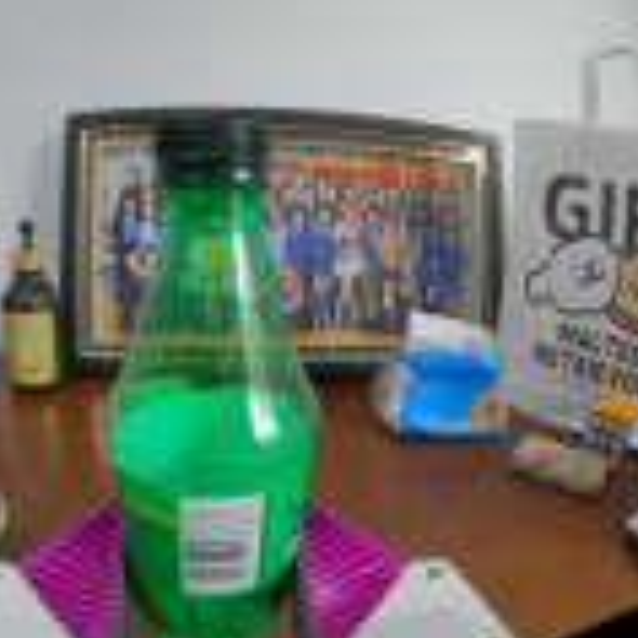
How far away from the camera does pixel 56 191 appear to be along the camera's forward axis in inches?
23.02

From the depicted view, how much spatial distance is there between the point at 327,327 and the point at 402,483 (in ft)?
0.896

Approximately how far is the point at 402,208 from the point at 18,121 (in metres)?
0.570

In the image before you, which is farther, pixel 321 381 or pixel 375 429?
pixel 321 381

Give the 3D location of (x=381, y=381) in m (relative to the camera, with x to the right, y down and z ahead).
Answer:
(0.071, 0.068, 0.525)

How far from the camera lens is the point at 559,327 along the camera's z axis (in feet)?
1.678

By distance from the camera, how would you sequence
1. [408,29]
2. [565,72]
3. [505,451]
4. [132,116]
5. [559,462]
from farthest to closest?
[565,72], [408,29], [132,116], [505,451], [559,462]

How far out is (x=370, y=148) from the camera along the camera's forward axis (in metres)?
0.621

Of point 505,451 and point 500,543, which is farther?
point 505,451

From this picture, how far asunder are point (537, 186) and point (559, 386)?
0.235 meters

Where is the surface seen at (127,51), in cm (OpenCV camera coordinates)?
(-25.5, -39.0, 56.1)

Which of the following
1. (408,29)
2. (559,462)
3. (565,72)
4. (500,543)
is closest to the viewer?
(500,543)

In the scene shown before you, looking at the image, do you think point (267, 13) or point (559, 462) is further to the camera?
point (267, 13)

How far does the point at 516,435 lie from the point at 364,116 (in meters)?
0.440

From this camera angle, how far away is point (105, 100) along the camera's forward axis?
1.875ft

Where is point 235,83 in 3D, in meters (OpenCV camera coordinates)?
(-0.105, -0.335, 0.609)

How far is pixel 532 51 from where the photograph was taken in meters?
0.694

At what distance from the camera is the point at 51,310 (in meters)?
0.482

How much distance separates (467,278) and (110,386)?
0.512 metres

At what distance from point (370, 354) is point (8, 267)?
0.542m

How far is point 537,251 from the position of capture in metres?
0.527

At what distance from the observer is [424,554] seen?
305mm

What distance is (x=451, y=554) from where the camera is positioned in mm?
305
